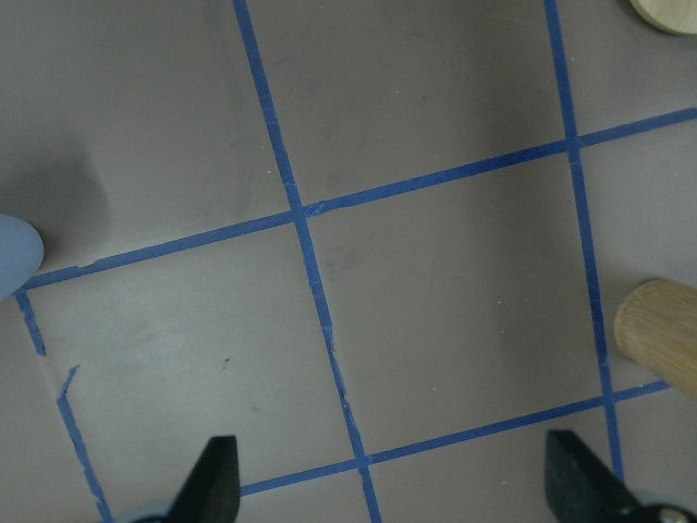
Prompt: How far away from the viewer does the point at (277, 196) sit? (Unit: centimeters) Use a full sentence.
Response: Looking through the camera, the point at (277, 196) is about 42.1 centimeters away.

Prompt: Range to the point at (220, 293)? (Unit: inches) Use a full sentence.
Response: The point at (220, 293) lies at roughly 17.2 inches from the camera.

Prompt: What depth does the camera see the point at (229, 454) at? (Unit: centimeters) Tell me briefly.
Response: The point at (229, 454) is at a depth of 13.5 centimeters.

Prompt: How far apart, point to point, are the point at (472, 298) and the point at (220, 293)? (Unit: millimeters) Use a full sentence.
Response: The distance separating the point at (472, 298) and the point at (220, 293) is roughly 219 millimeters.

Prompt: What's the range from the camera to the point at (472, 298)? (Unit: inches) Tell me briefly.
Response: The point at (472, 298) sits 17.6 inches from the camera.

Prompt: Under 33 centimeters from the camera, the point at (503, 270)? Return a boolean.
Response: False

